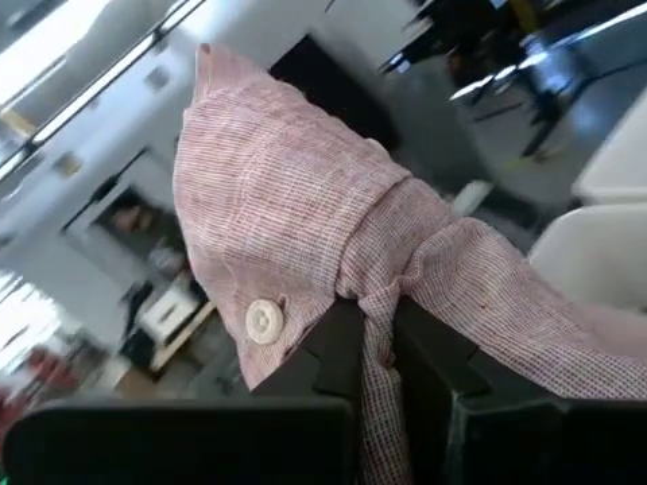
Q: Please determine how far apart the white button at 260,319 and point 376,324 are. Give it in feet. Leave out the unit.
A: 0.1
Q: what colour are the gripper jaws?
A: Black
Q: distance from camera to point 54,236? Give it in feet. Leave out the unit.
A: 11.5
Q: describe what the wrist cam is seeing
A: A black gripper is pinching a bunched-up piece of finely checked pinkish-red fabric with a button on it, with a blurry, tilted indoor workspace behind.
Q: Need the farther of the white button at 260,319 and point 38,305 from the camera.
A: point 38,305
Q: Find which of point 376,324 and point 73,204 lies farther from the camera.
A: point 73,204
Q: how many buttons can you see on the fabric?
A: There is one button visible on the fabric.
